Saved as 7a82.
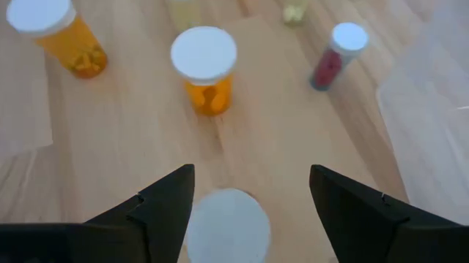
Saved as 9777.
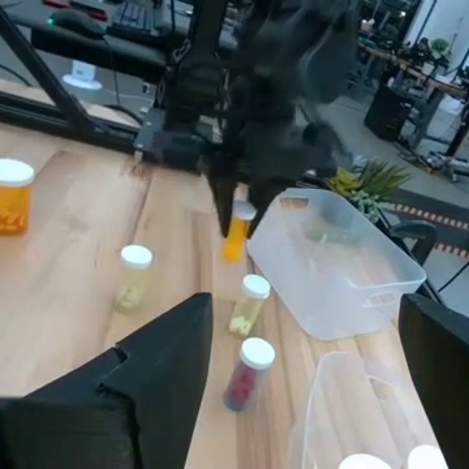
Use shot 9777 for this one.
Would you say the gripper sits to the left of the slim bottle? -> No
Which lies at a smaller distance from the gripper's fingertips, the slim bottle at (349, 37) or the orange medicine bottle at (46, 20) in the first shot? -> The slim bottle
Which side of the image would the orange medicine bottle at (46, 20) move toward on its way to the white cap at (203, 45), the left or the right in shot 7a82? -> Right
